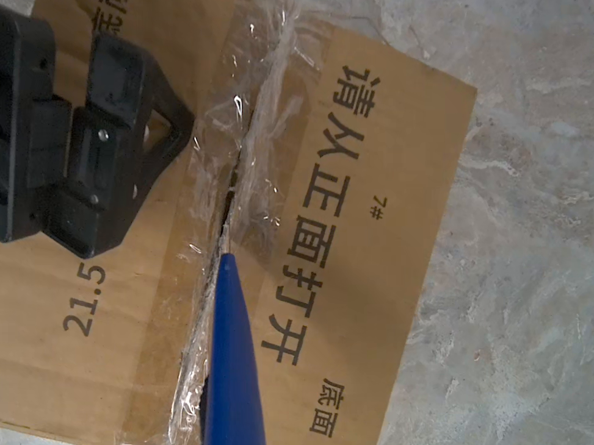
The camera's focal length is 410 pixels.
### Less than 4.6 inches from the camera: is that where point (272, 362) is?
no

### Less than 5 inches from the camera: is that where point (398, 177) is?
no

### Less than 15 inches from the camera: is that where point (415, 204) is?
yes

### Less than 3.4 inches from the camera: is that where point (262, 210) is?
no

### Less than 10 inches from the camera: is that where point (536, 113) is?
no

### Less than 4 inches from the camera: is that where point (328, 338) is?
no

